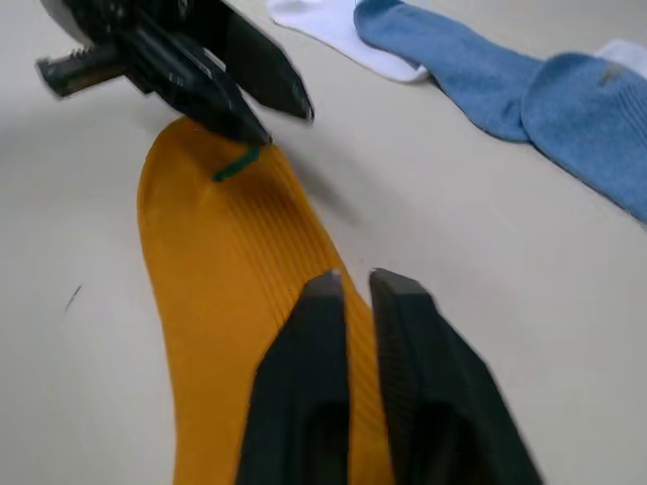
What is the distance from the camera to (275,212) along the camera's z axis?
7.16 inches

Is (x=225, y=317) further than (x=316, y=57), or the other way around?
(x=316, y=57)

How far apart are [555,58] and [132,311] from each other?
10.54 inches

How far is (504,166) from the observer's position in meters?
0.21

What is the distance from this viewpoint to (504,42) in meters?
0.30

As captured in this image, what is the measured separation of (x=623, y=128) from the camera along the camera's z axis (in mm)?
209

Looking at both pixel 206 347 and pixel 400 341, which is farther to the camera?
pixel 206 347

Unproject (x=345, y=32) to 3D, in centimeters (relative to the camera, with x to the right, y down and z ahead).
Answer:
(1.9, -17.2, 32.4)

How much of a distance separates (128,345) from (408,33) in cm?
28.4

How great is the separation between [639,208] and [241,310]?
0.615 ft

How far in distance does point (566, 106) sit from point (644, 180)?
0.06 metres

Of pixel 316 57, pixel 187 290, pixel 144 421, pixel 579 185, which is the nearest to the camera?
pixel 144 421

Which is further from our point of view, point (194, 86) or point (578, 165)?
point (578, 165)

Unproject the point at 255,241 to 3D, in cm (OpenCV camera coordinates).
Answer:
(-3.0, 0.0, 17.5)

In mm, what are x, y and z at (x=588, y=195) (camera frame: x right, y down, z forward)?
(133, -23, 195)

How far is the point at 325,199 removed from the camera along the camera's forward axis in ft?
0.66

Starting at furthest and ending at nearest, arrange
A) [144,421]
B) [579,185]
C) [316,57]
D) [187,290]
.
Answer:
1. [316,57]
2. [579,185]
3. [187,290]
4. [144,421]

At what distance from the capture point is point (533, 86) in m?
0.23

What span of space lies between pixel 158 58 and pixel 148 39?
11 millimetres

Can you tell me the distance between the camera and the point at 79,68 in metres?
0.16

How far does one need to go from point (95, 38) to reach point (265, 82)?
0.245 ft

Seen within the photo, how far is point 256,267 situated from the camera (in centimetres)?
16.8

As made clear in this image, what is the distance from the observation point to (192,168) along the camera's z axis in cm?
20.0
